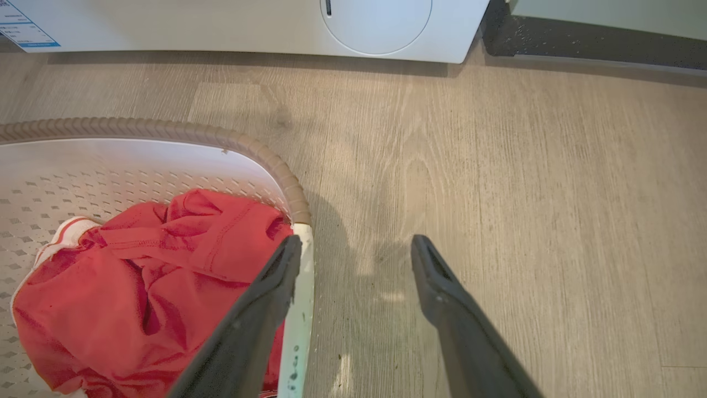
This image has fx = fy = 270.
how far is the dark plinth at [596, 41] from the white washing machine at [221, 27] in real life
About 429 mm.

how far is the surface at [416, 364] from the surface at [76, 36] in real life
About 554 mm.

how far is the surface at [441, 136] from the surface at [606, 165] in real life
About 203 mm.

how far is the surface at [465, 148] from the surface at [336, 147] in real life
About 157 mm.

